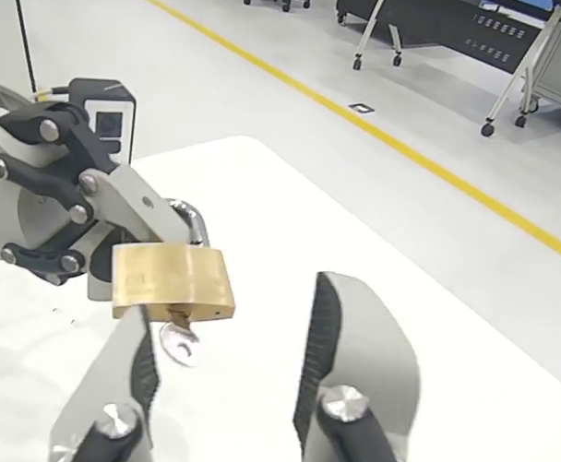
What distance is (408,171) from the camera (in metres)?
2.231

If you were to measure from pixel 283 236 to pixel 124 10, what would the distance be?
13.045ft

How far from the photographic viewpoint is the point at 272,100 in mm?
2686

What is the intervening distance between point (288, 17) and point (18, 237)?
4.423m

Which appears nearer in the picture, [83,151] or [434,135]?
[83,151]

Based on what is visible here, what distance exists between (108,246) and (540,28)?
9.771ft

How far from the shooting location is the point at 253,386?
344mm

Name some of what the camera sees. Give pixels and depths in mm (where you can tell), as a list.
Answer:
- white table [445,361]: 398 mm
- small silver key [179,337]
- brass padlock [173,280]: 169 mm

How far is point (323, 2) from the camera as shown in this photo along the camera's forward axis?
4824 millimetres

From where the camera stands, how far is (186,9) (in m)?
4.003

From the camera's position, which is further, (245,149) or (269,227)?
(245,149)

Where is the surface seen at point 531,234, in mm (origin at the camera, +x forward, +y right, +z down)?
(1957, 1034, 19)

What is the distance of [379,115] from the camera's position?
2.702 m

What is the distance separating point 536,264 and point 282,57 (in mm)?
2220

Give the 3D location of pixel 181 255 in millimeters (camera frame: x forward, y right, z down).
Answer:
(179, -39, 9)

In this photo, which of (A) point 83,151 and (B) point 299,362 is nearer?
(A) point 83,151

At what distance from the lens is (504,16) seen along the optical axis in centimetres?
271.1

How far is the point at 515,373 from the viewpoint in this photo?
40.0cm
